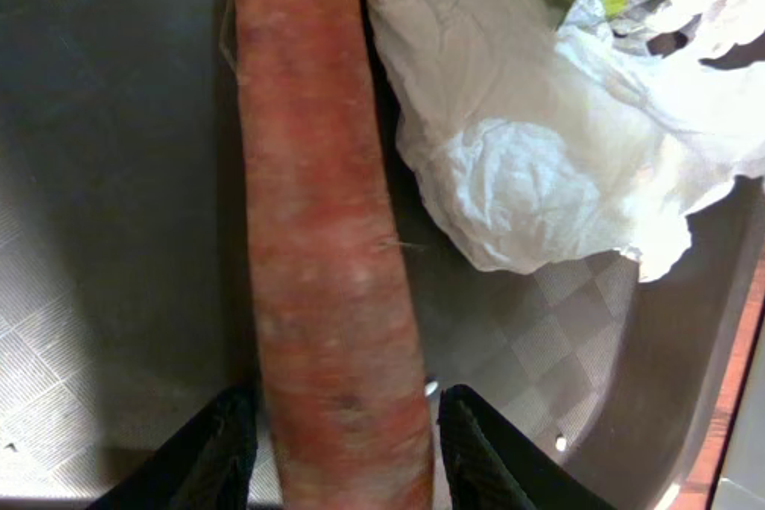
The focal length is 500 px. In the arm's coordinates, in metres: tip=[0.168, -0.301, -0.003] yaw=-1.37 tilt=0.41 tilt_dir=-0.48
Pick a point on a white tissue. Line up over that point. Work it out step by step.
White tissue: at (572, 140)
Going straight down, the gripper lands at: (337, 412)
Error right in the image ≈ 0.026 m
Error up in the image ≈ 0.051 m
Image right, in the arm's axes = (cos(yaw), sin(yaw)) = (cos(-1.37), sin(-1.37)) = (0.199, -0.980)
Image up, in the arm's axes = (-sin(yaw), cos(yaw)) = (0.980, 0.199)
Move = error right × image right + error up × image up = 0.026 × (0.199, -0.980) + 0.051 × (0.980, 0.199) = (0.055, -0.015) m
New position = tip + move = (0.168, -0.301) + (0.055, -0.015) = (0.223, -0.316) m
Length of the move = √(0.055² + (-0.015)²) = 0.057 m
Lined up already (within 0.02 m)? 0.057 ≥ 0.02, so no
